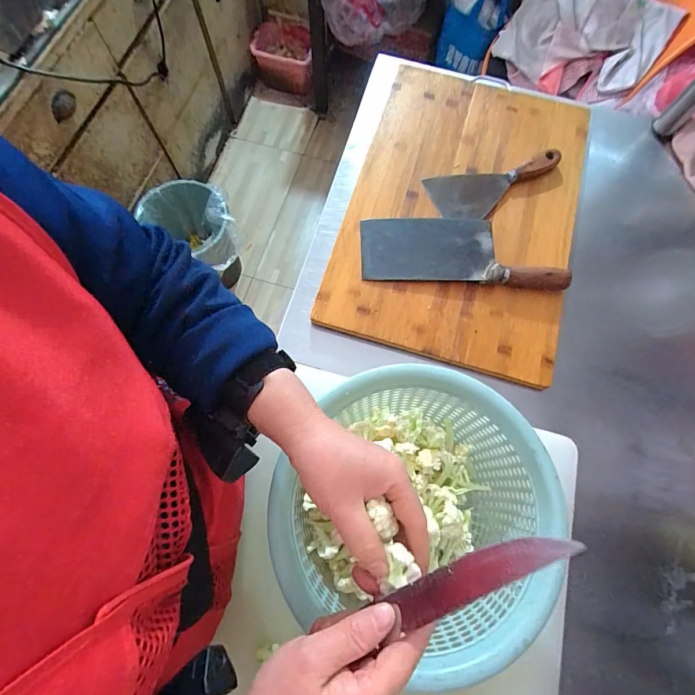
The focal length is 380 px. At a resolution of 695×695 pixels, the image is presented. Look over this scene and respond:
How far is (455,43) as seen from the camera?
3.596 feet

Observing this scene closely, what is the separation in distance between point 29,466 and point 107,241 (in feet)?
0.522

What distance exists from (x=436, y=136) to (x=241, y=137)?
4.057 ft

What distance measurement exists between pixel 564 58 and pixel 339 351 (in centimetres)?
89.7

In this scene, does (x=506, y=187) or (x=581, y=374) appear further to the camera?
(x=506, y=187)

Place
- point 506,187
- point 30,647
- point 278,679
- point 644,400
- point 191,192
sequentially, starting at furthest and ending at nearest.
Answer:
point 191,192 > point 506,187 > point 644,400 > point 278,679 > point 30,647

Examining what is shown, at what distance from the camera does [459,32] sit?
1.065 meters

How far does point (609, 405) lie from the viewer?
1.638ft

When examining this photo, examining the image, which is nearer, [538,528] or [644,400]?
[538,528]

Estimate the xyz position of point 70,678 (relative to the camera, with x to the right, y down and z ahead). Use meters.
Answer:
(-0.122, 0.145, 0.165)

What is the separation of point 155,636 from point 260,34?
6.023 feet

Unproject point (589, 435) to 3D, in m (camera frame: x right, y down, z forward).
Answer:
(0.322, 0.117, 0.499)

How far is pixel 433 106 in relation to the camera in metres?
0.624

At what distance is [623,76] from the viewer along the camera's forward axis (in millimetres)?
818

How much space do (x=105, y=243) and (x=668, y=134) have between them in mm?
842

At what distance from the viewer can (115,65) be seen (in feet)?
3.125

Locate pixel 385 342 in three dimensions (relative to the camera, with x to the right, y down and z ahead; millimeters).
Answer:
(53, -8, 513)

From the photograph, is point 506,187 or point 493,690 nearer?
point 493,690

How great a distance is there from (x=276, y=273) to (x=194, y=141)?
0.538 meters

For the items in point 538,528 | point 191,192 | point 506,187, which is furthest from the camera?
point 191,192

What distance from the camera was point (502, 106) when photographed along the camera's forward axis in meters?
0.621

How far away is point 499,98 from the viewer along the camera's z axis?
62.6 centimetres

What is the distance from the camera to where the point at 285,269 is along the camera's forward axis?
1416 millimetres
